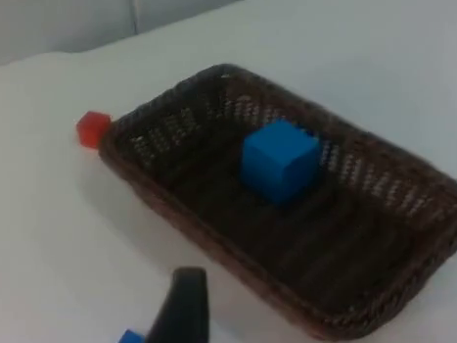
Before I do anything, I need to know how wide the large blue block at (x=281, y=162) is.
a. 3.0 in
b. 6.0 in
a

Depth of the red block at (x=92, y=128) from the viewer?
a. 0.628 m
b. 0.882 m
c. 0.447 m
a

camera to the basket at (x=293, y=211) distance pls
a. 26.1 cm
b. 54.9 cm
b

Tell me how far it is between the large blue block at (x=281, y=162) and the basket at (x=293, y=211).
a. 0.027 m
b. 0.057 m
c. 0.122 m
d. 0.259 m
b

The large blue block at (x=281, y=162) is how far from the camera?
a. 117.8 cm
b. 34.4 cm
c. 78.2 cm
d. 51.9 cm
d

